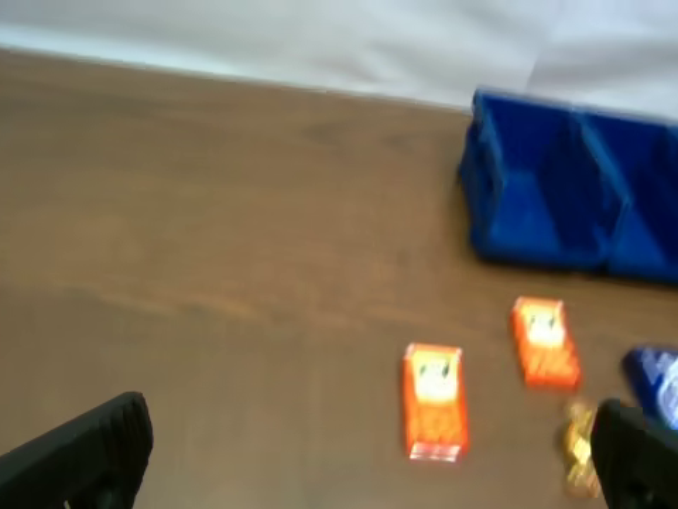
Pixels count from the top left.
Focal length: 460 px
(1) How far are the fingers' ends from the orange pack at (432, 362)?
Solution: Around 8.3 inches
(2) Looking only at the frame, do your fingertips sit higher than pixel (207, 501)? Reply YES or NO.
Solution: YES
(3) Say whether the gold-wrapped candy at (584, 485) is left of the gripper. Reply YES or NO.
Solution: NO
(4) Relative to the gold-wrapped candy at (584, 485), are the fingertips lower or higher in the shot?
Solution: Higher
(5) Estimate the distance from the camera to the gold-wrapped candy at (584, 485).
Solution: Around 10.5 inches
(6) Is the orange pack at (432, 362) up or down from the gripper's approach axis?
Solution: Down
